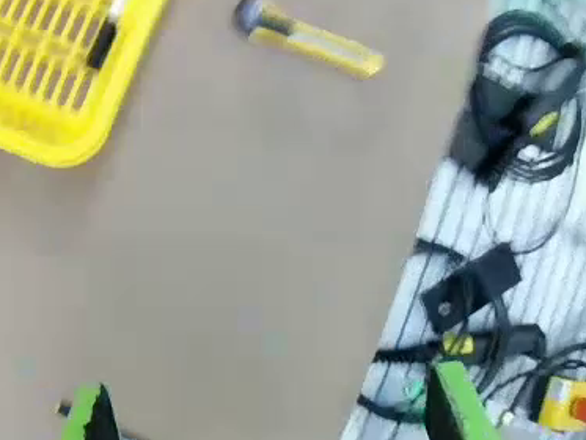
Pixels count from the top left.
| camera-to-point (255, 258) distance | 51 cm. |
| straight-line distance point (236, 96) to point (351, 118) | 11 cm. |
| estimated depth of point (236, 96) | 50 cm. |
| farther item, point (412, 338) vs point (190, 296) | Point (412, 338). |
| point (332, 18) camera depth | 52 cm. |
